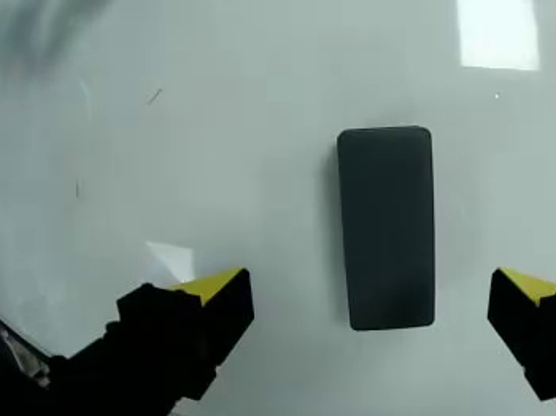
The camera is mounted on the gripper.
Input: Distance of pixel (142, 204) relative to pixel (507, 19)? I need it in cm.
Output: I'd say 29.5 cm.
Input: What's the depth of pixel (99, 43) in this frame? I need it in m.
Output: Estimated at 0.249 m.
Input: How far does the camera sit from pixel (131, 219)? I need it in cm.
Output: The depth is 26.0 cm.
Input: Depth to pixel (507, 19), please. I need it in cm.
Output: About 14.9 cm from the camera.
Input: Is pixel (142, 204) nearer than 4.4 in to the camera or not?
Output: No.
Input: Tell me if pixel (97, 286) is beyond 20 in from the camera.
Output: No.
